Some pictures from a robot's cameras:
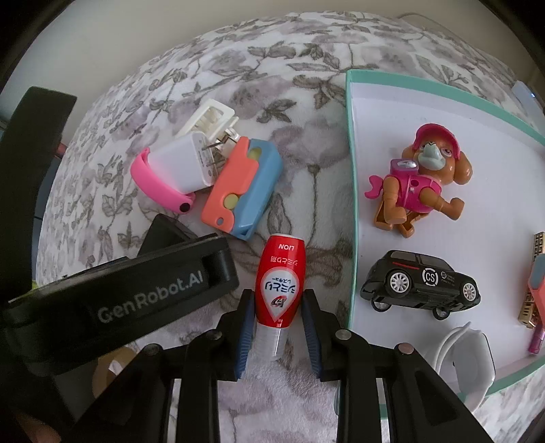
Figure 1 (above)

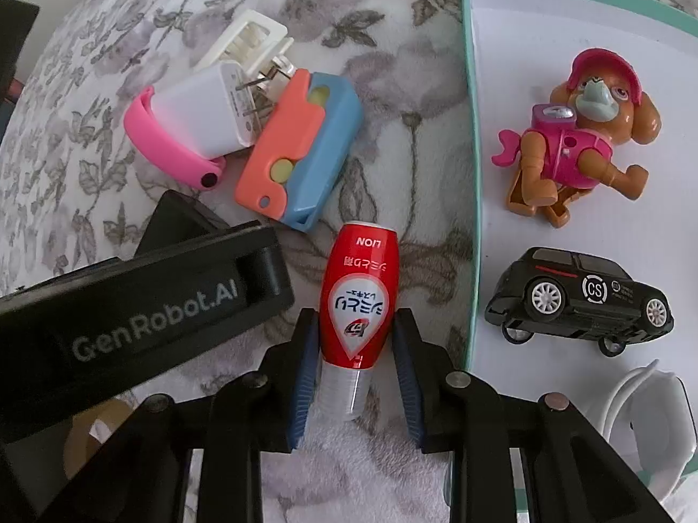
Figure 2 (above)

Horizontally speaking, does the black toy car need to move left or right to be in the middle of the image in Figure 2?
left

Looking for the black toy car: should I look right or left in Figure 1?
right

